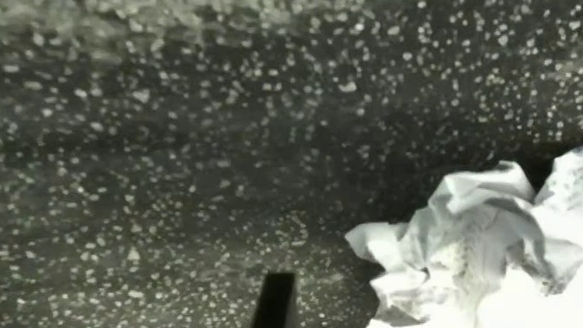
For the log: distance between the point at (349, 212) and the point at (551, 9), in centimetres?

Roughly 8.2 centimetres.

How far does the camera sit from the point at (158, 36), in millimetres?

It's roughly 149 millimetres from the lens.

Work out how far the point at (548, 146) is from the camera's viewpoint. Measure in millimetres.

I'd estimate 183 millimetres.

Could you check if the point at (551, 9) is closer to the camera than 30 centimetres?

Yes.

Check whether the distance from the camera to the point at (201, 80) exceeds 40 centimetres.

No.

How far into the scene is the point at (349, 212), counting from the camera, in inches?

Around 7.7 inches.

